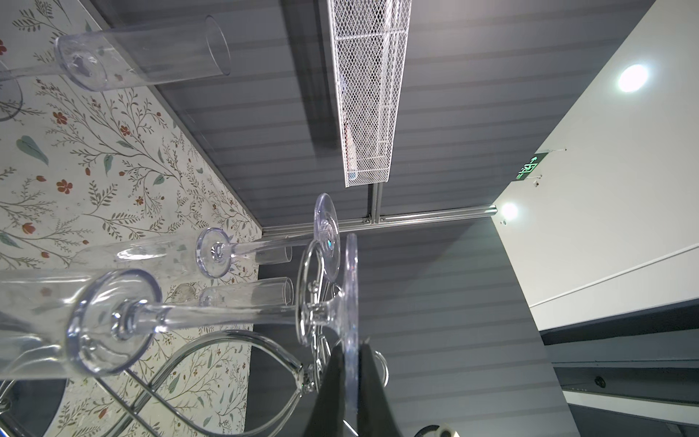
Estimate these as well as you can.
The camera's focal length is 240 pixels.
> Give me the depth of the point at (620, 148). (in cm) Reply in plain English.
About 152.5 centimetres.
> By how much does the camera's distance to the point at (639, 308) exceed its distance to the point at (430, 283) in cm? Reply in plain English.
My estimate is 62.5 centimetres.
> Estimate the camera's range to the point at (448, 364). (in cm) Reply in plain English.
About 77.4 centimetres from the camera.
